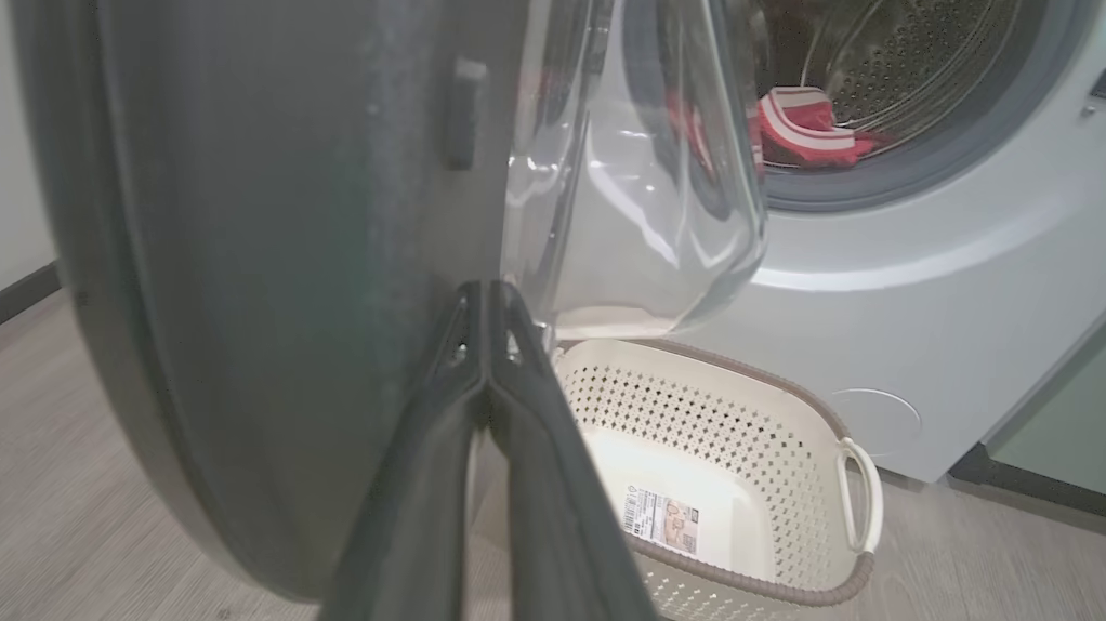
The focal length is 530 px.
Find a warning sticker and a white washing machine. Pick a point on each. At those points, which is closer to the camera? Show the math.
Warning sticker: at (659, 519), depth ~ 60.4 cm
White washing machine: at (962, 249), depth ~ 48.8 cm
Comparison: 48.8 < 60.4
Closer: white washing machine
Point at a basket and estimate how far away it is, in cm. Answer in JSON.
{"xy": [722, 449], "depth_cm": 64.7}
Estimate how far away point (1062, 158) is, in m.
0.425
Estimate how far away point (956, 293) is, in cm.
49.9
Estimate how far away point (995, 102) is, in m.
0.425
